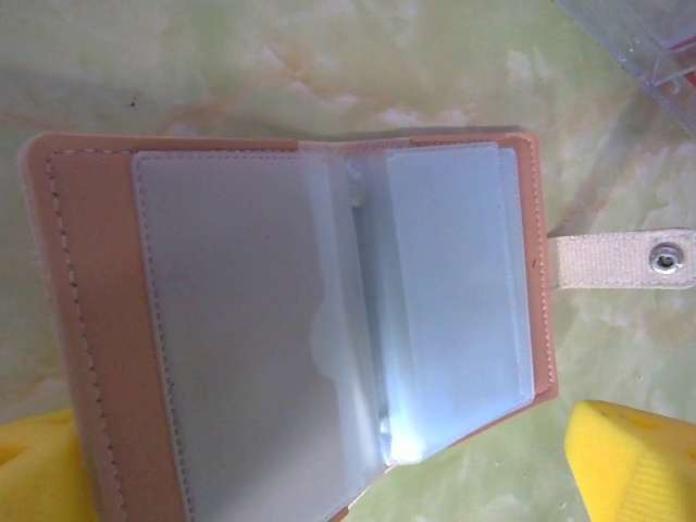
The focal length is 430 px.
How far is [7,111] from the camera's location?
3.54 inches

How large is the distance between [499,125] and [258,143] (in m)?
0.094

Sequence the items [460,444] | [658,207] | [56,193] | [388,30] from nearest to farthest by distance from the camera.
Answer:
1. [56,193]
2. [388,30]
3. [460,444]
4. [658,207]

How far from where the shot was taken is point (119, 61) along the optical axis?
0.099 m

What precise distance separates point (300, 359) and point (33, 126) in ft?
0.267

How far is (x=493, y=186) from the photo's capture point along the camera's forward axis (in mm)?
145

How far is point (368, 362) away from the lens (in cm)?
12.7

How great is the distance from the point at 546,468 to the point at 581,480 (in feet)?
0.356

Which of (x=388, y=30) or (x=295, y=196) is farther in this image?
(x=388, y=30)

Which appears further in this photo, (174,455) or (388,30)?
(388,30)

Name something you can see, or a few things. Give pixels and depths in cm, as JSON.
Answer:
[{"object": "open card holder", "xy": [272, 326], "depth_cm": 10.7}]

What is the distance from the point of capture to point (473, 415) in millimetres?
145

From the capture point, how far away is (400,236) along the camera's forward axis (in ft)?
0.410

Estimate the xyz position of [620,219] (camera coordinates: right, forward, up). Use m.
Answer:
(0.126, 0.196, 0.019)

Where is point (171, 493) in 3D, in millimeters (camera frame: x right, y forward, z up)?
(-38, 91, -50)

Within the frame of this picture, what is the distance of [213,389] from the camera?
98 mm

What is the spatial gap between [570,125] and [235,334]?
15.8 cm

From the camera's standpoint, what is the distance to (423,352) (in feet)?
0.434
